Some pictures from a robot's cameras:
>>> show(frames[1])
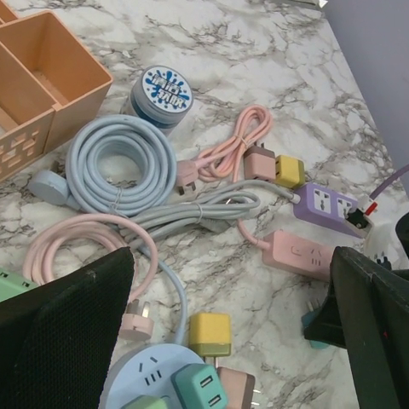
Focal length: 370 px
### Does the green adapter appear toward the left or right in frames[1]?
left

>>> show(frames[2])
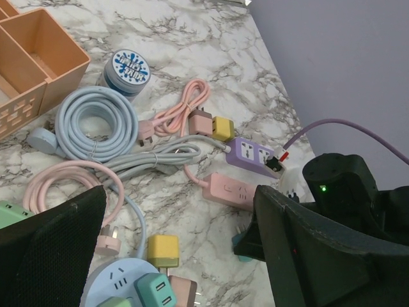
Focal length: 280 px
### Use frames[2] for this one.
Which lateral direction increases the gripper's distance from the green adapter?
right

